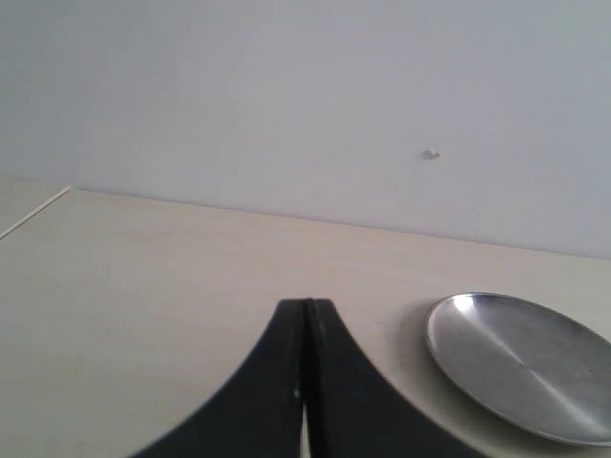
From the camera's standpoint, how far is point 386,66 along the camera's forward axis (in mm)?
614

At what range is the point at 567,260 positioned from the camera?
690mm

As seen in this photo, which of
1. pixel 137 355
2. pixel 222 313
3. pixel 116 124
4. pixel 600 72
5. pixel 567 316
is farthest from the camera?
pixel 116 124

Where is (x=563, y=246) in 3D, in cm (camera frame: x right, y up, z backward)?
(39.1, -5.8, -71.3)

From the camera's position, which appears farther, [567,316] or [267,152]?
[267,152]

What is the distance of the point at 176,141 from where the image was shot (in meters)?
0.68

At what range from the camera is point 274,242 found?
0.63 m

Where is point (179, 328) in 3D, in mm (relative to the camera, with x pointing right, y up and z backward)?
(-119, -116, -451)

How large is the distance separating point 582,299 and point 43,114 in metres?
0.76

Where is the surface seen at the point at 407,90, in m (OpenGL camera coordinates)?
(0.137, 0.156, -0.625)

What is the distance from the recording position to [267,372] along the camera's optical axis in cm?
8.1

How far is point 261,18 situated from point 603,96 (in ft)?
1.49

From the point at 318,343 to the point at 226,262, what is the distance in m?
0.49

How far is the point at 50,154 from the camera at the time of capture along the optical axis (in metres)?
0.70

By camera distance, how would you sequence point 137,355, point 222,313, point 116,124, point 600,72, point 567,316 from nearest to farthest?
point 137,355
point 222,313
point 567,316
point 600,72
point 116,124

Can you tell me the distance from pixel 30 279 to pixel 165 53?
32.3cm

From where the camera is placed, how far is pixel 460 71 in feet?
2.00

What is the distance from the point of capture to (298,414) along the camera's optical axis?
7.2 cm

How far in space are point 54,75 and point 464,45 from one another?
544mm

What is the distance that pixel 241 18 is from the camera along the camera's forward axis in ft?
1.97

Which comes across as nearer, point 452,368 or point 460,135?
point 452,368

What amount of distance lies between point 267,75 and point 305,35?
2.82 inches

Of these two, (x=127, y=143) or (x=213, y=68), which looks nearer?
(x=213, y=68)
